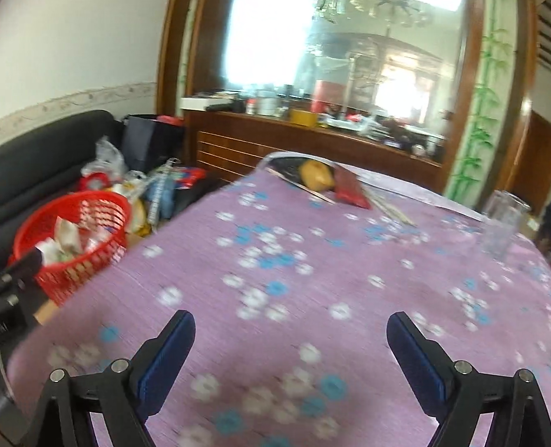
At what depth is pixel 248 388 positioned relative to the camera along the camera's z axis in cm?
17.5

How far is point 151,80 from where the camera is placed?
1.338m

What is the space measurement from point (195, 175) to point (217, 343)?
38.43 inches

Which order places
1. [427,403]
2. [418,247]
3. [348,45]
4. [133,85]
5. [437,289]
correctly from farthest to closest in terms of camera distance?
[133,85]
[348,45]
[418,247]
[437,289]
[427,403]

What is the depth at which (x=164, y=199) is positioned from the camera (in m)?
0.926

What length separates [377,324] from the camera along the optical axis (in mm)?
247

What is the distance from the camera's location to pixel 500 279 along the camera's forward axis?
34.2 centimetres

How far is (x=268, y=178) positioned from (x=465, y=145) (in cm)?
85.1

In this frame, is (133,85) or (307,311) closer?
(307,311)

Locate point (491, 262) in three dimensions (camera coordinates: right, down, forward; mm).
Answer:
(467, 75, 394)

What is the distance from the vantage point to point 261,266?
31.3 centimetres

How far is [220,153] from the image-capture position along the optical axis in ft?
3.735

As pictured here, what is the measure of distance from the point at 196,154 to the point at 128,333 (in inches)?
45.76

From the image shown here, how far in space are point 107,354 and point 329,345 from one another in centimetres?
21.4

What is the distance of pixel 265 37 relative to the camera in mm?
1015

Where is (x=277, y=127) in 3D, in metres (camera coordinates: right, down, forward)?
(0.004, -0.375, 0.940)

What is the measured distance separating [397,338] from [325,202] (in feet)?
1.408

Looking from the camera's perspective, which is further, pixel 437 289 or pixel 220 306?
pixel 437 289

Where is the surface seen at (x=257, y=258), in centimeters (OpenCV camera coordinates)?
(-2.4, 4.5, 32.6)

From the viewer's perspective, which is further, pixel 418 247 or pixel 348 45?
pixel 348 45

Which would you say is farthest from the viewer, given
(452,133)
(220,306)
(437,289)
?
(452,133)

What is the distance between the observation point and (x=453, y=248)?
419mm

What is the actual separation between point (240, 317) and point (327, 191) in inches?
14.98
